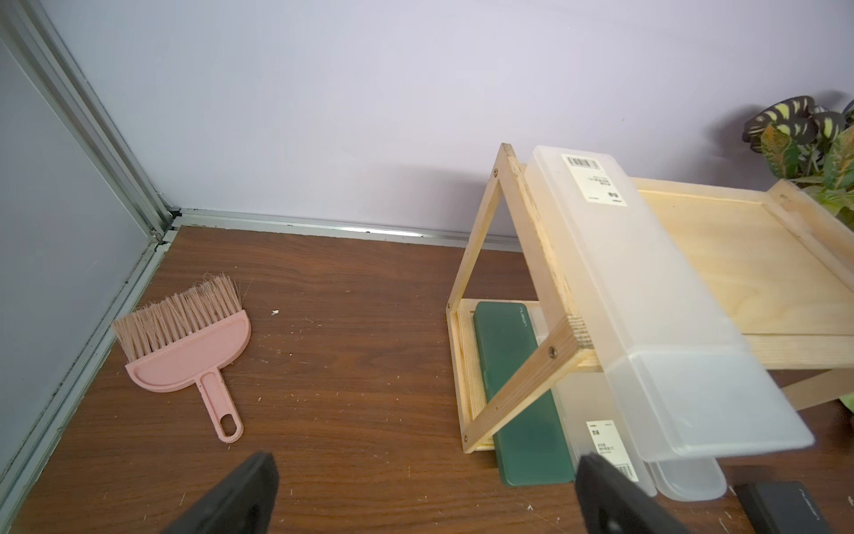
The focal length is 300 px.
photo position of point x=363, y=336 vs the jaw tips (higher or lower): Higher.
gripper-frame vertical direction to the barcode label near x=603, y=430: Down.
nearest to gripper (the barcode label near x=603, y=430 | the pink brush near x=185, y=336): The barcode label.
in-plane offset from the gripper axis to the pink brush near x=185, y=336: 28.1 centimetres left, 12.0 centimetres down.
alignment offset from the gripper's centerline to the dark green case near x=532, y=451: 10.4 centimetres right, 18.6 centimetres down.
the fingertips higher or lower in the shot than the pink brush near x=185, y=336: Lower.
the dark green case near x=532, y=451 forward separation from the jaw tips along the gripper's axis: 13.3 centimetres.
